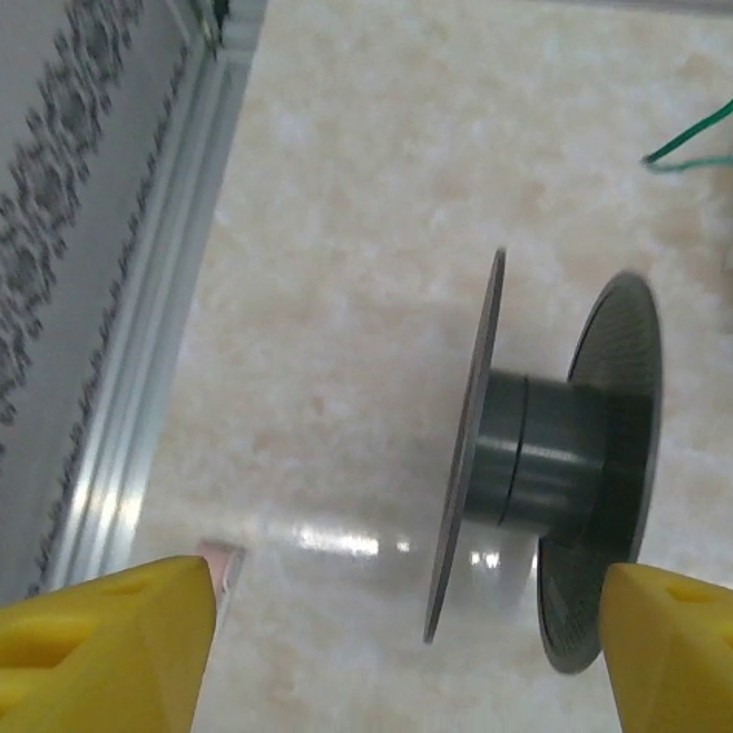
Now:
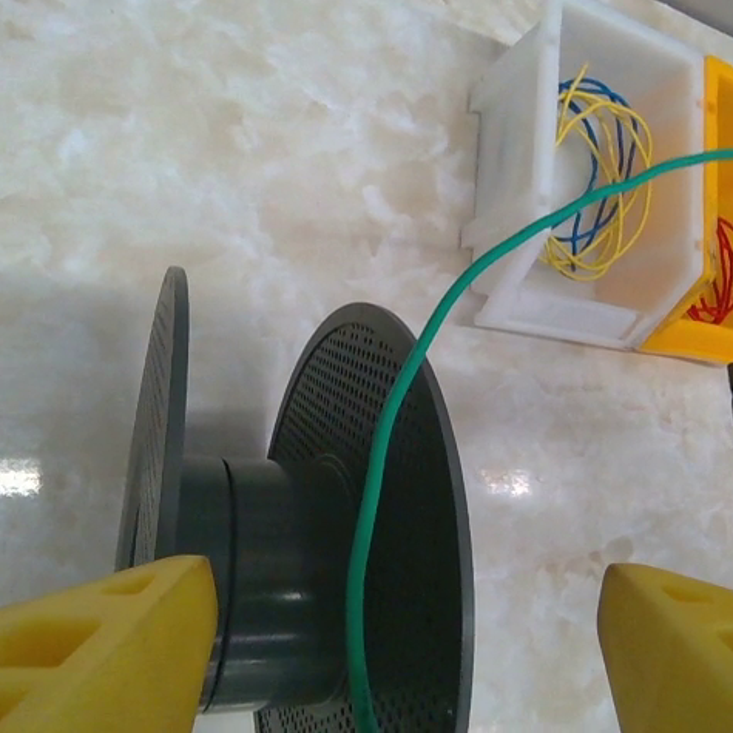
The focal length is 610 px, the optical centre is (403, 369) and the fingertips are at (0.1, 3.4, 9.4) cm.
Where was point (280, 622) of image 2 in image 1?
[553, 471]
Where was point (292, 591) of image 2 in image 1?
[563, 453]
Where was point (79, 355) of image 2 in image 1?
[434, 344]
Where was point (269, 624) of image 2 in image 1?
[545, 471]
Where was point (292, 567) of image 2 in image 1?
[565, 437]
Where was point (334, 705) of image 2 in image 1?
[581, 552]
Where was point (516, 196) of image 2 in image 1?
out of view
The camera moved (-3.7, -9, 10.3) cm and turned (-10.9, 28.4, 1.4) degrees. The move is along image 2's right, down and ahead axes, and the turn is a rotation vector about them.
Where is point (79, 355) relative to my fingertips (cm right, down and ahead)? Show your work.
Same point in image 1: (434, 344)
Lens distortion: small
With the camera's turn undone = (434, 344) rotated by (10.9, -28.4, -1.4) degrees = (105, 217)
Disparity in y = 217 - 355 = -138 px
Pixels from centre = 217 - 369 = -152 px
Depth = (focal length · move down - pixels from centre · move ahead) / disparity = (610 · (-9) - (-152) · 10.3) / (-138) = (-5490 - (-1565.6)) / (-138) = -3924.4 / (-138) = 28.4 cm
Right of the camera = (x - centre x) · depth / focal length = (79 - 403) · 28.4 / 610 = -15.1 cm
Down from the camera = (y - centre y) · depth / focal length = (355 - 369) · 28.4 / 610 = -0.7 cm
From the fingertips = (right, down, depth) - fingertips = (-15.1, -0.7, 28.4) - (0.1, 3.4, 9.4) = (-15.2, -4.1, 19.0) cm
Is that point where the fingertips would close? no
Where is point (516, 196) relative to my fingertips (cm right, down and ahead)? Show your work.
Same point in image 1: out of view, so can't triangulate
Depth ≈ 32.2 cm
Right of the camera = (x - centre x) · depth / focal length = (516 - 403) · 32.2 / 610 = 6.0 cm
Down from the camera = (y - centre y) · depth / focal length = (196 - 369) · 32.2 / 610 = -9.1 cm
From the fingertips = (right, down, depth) - fingertips = (6.0, -9.1, 32.2) - (0.1, 3.4, 9.4) = (5.9, -12.5, 22.8) cm
Is that point where the fingertips would close? no
